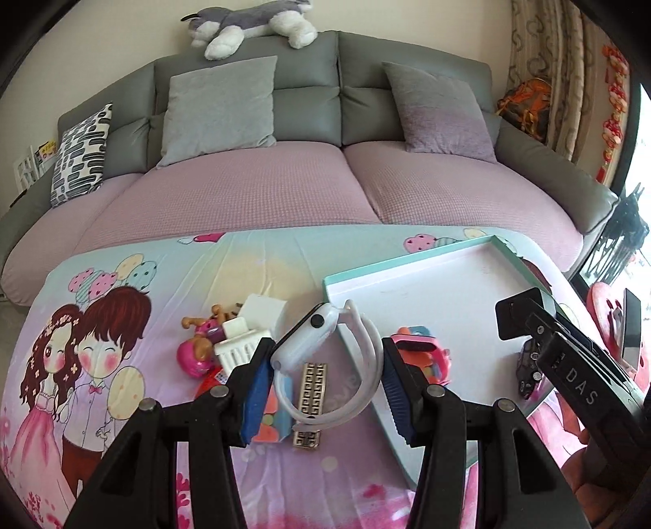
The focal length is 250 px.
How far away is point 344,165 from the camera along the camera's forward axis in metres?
0.64

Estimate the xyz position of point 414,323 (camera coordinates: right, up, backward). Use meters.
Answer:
(0.099, -0.047, -0.258)

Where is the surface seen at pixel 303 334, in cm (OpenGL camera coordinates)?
(-0.9, -2.3, -10.6)

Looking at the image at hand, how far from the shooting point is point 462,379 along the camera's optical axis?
8.27 inches

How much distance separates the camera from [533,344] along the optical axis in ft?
0.66

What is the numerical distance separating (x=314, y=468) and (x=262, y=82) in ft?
3.12

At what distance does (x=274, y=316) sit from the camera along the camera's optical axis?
9.55 inches

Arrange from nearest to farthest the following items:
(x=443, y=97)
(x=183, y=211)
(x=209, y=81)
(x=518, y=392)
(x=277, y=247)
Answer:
(x=518, y=392)
(x=277, y=247)
(x=183, y=211)
(x=209, y=81)
(x=443, y=97)

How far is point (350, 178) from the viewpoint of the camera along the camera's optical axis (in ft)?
1.86

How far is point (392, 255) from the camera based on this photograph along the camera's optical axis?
13.25 inches

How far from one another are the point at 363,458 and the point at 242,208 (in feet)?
1.41

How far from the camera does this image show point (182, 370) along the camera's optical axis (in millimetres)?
198

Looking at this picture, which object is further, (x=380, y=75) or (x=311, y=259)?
(x=380, y=75)

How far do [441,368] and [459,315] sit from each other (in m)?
0.10

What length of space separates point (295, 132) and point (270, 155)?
220mm

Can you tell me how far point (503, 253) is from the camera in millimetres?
315

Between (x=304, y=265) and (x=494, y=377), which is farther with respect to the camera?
(x=304, y=265)

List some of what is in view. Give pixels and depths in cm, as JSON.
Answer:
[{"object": "toy doll", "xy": [195, 354], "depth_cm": 19.8}, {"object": "white charger", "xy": [263, 311], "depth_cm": 24.6}, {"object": "gold patterned lighter", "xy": [311, 401], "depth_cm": 19.6}, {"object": "white smartwatch", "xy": [309, 336], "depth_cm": 10.5}, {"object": "grey sofa", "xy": [305, 122], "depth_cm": 74.6}, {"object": "teal-rimmed tray", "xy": [366, 277], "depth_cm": 28.7}]
